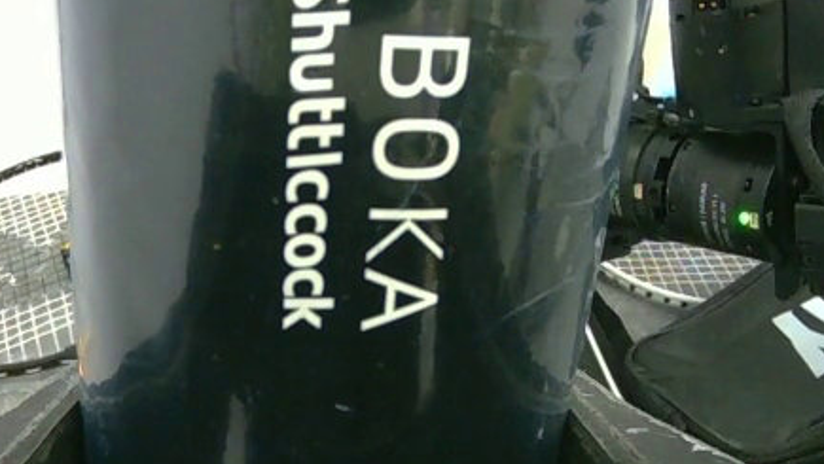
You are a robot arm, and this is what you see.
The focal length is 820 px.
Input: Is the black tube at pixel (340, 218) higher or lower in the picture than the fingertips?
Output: Higher.
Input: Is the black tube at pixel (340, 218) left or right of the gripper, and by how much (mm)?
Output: 2 millimetres to the right.
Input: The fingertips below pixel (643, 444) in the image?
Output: No.
